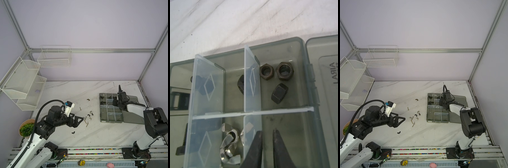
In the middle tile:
The horizontal offset in the image from the tool tip to the black bolt at <181, 150> is 11.8 cm to the left.
In camera coordinates, the black bolt at <181, 150> has a depth of 13.2 cm.
